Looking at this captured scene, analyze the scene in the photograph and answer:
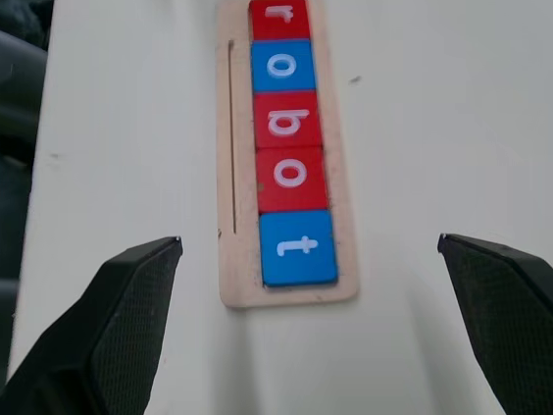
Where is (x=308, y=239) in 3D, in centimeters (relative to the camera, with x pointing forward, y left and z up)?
(17.2, -1.4, -1.5)

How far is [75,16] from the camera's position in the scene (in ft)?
0.72

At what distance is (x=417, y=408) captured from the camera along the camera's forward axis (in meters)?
0.16

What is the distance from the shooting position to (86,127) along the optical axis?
0.20m

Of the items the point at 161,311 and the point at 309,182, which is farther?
the point at 309,182

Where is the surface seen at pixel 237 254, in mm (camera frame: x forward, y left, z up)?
(173, 17, -21)

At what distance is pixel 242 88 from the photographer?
0.654 ft

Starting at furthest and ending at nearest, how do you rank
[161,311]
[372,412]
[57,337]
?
1. [372,412]
2. [161,311]
3. [57,337]

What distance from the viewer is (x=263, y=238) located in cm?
17.2

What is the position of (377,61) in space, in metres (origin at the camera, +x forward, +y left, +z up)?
(0.212, -0.055, 0.080)

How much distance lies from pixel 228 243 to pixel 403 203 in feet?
0.28

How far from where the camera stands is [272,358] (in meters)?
0.16

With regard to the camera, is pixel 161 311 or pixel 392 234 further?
pixel 392 234

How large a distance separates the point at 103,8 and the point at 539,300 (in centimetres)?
25.0

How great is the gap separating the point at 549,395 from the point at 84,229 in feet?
0.59

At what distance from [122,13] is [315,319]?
0.20 metres

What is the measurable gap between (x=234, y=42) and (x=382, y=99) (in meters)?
0.09

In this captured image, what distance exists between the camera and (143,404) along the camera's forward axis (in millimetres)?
76

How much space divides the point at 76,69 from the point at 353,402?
21.5cm

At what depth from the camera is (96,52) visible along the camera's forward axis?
212 millimetres

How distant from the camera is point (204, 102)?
0.651 ft

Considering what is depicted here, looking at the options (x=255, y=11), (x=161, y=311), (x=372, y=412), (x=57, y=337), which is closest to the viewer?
(x=57, y=337)
